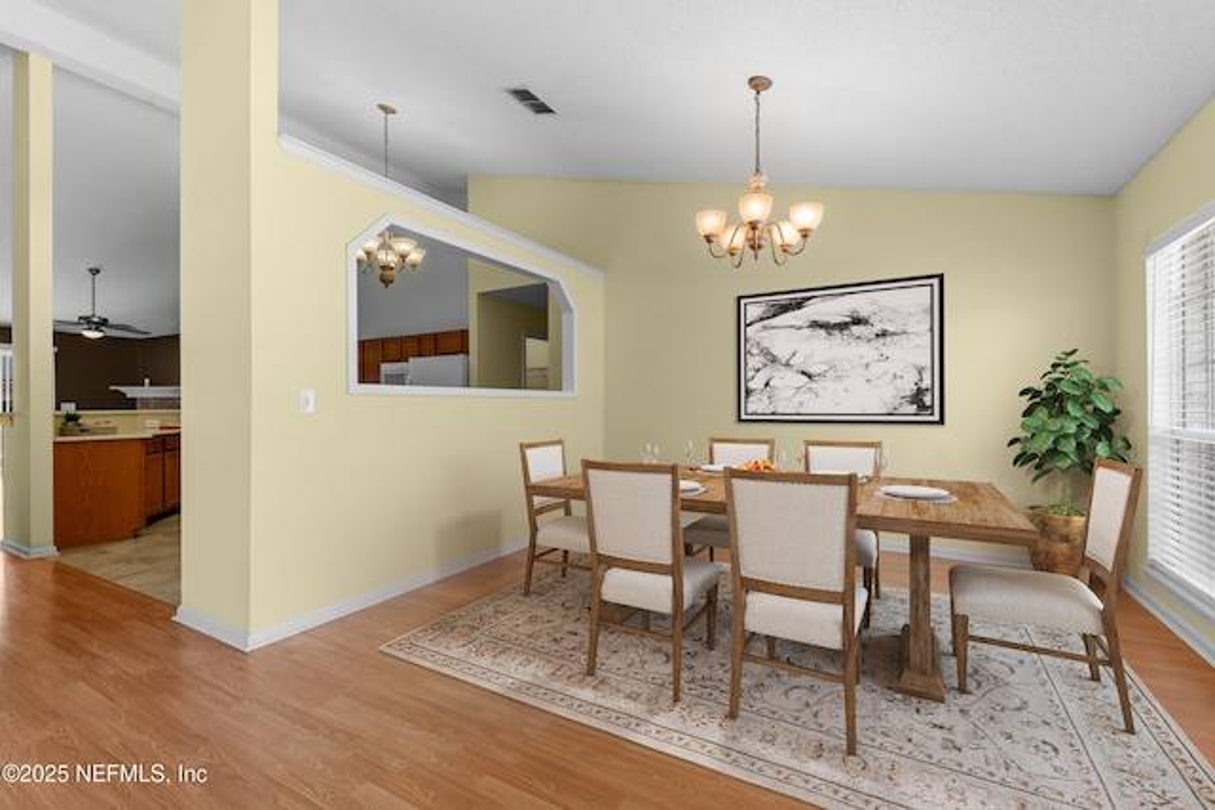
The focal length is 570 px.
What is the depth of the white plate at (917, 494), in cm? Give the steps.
Edges: (880, 490), (953, 495)
True size ≈ 31.4 cm
Apparent size = √((953 − 880)² + (495 − 490)²) = 73 px
Depth = focal length × true size ÷ apparent size = 570 × 31.4 ÷ 73 = 245.2 cm
